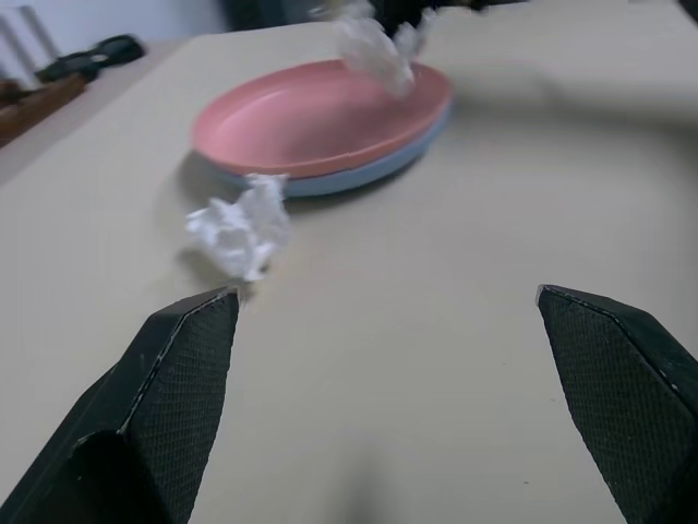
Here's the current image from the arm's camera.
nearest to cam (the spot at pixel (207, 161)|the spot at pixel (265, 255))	the spot at pixel (265, 255)
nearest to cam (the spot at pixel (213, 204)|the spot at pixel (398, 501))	the spot at pixel (398, 501)
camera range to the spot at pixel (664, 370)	6.1 centimeters
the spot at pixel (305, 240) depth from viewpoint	25.3 centimeters
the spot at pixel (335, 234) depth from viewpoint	25.3 centimeters
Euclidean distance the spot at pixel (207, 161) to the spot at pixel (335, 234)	11.2 centimeters
